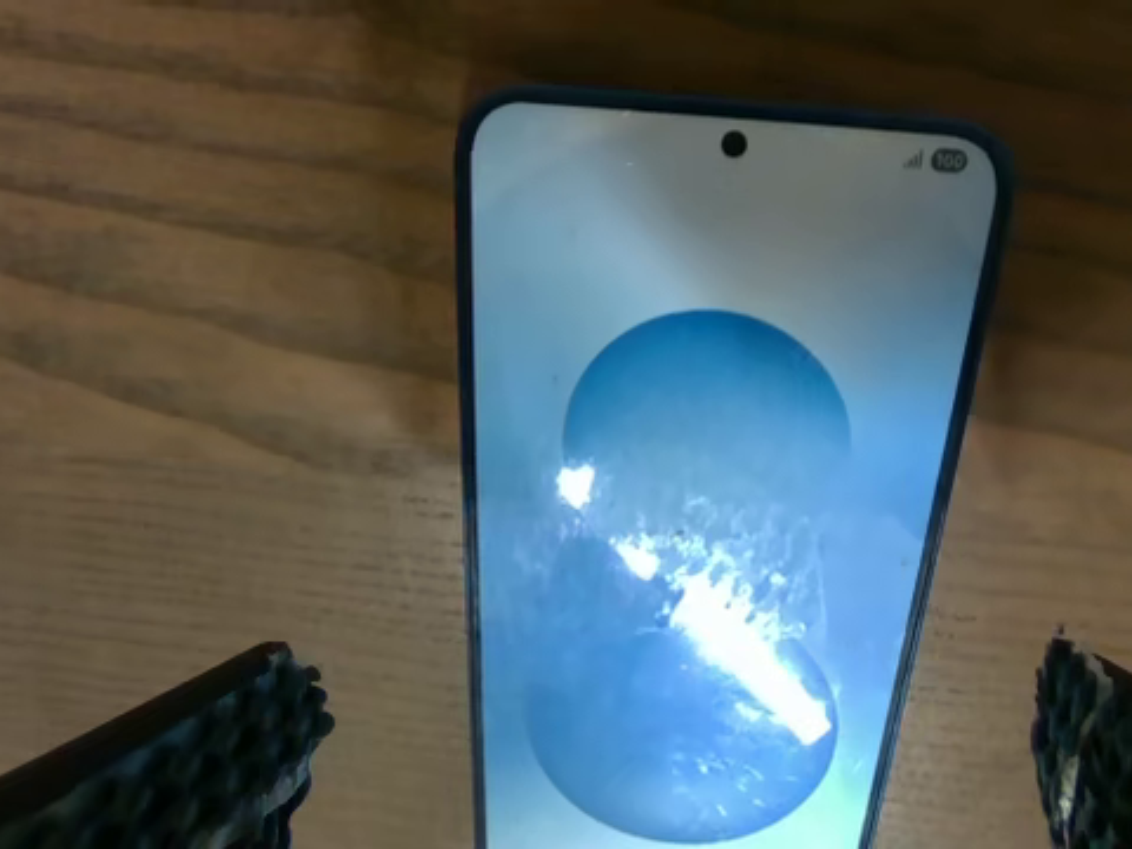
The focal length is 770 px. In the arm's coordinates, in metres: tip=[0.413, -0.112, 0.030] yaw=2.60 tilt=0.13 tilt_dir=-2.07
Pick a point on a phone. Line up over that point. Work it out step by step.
Phone: pixel (711, 472)
Spot straight below the gripper: (675, 575)
Error right in the picture ≈ 0.005 m
Error up in the picture ≈ 0.018 m
Picture right, in the arm's axes = (cos(yaw), sin(yaw)) = (cos(2.60), sin(2.60)) = (-0.857, 0.516)
Picture up, in the arm's axes = (-sin(yaw), cos(yaw)) = (-0.516, -0.857)
Move = error right × picture right + error up × picture up = 0.005 × (-0.857, 0.516) + 0.018 × (-0.516, -0.857) = (-0.014, -0.013) m
Target = tip + move = (0.413, -0.112) + (-0.014, -0.013) = (0.399, -0.125) m
Distance to move = √((-0.014)² + (-0.013)²) = 0.019 m
Lined up to begin with (within 0.02 m)? 0.019 < 0.02, so yes
